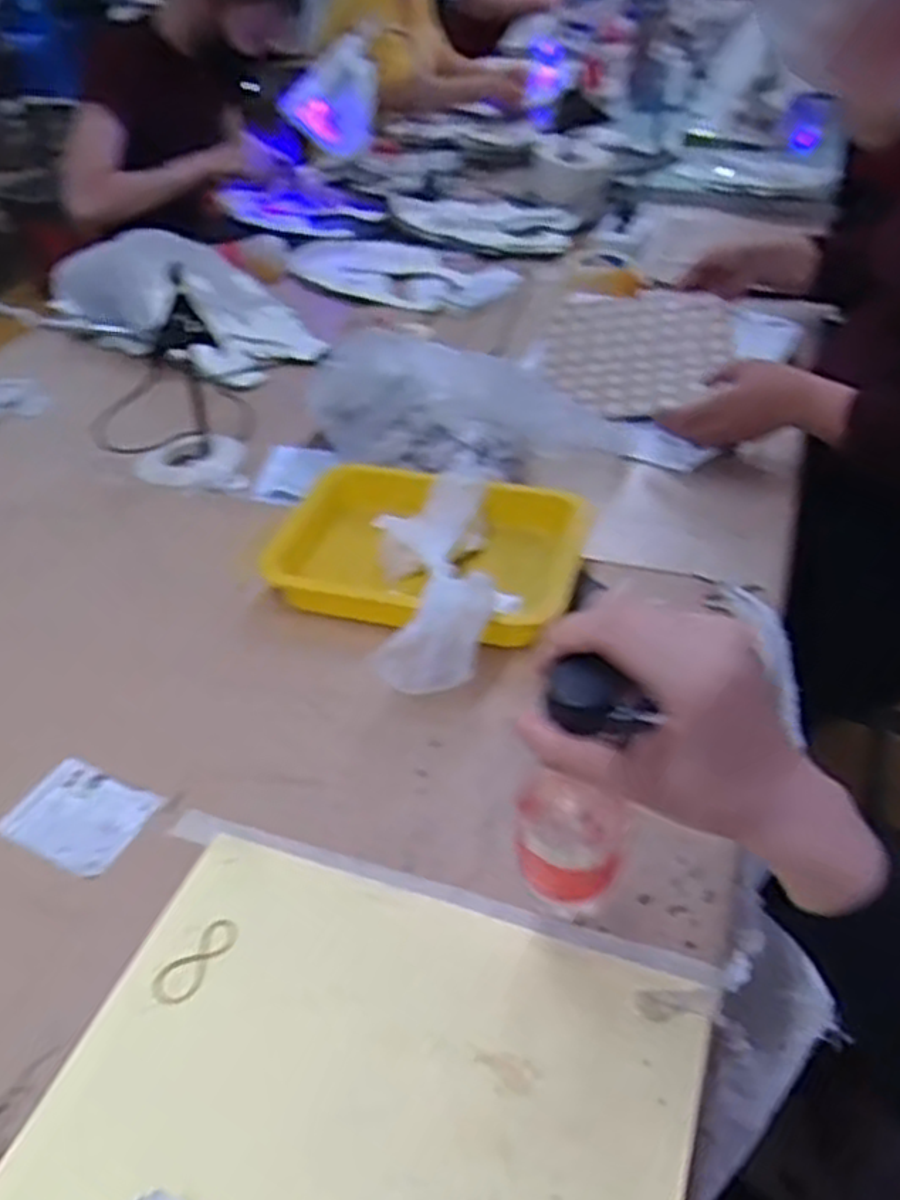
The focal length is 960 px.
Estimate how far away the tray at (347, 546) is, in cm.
82.9
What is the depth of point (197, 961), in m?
0.56
